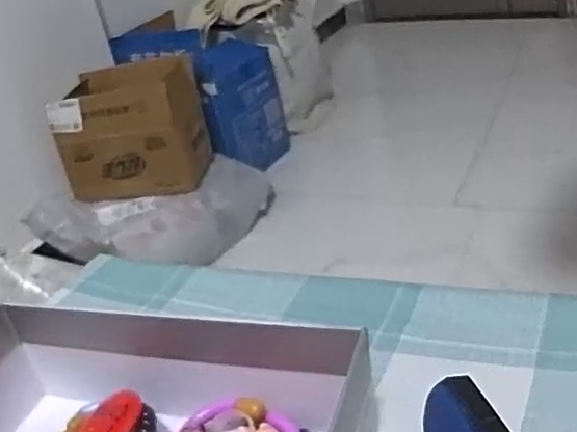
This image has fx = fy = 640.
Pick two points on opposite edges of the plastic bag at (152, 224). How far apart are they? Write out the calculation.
Actual size ≈ 44.5 cm
Opposite edges: (56, 247), (271, 196)
Apparent size = √((271 − 56)² + (247 − 196)²) = 221 px
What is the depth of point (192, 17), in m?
1.566
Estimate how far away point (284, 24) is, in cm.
152.1
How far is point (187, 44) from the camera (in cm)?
133.8
